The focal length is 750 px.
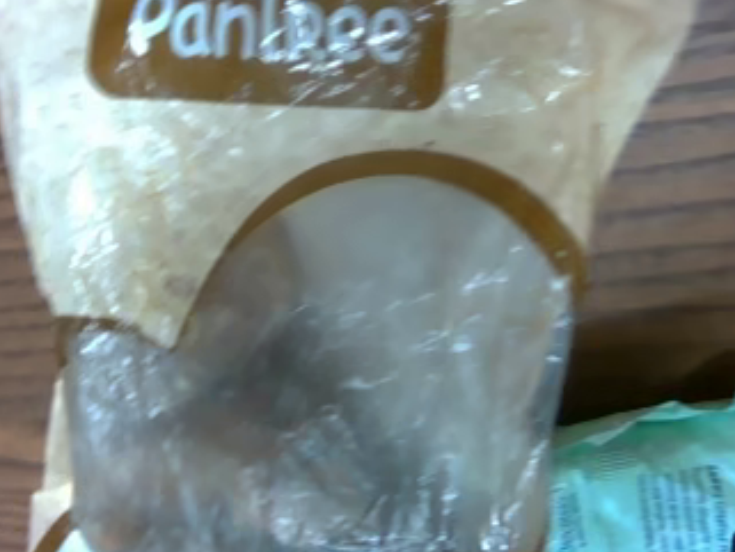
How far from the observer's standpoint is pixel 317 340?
146mm

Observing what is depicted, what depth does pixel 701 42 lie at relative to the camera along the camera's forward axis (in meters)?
0.16

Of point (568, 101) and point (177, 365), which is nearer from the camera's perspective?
point (568, 101)

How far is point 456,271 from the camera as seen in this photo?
0.453ft

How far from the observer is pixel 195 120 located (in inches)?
5.61

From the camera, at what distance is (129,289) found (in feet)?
0.50

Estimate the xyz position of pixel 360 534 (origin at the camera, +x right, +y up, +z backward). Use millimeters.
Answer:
(-1, -54, -154)

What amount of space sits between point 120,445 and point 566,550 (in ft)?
0.34

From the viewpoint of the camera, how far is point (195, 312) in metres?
0.15

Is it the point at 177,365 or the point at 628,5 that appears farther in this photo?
the point at 177,365

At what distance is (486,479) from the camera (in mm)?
144

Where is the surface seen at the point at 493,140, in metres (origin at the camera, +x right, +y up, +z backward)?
(0.023, 0.024, -0.133)

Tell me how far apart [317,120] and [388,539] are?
0.281 ft

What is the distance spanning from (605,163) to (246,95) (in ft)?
0.23

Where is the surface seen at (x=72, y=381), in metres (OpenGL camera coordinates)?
(-0.064, -0.023, -0.161)

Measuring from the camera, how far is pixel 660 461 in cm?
16.1

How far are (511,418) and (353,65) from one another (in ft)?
0.23

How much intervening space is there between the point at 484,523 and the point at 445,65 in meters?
0.09

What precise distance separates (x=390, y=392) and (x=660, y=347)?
74 mm

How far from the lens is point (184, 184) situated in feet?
0.48
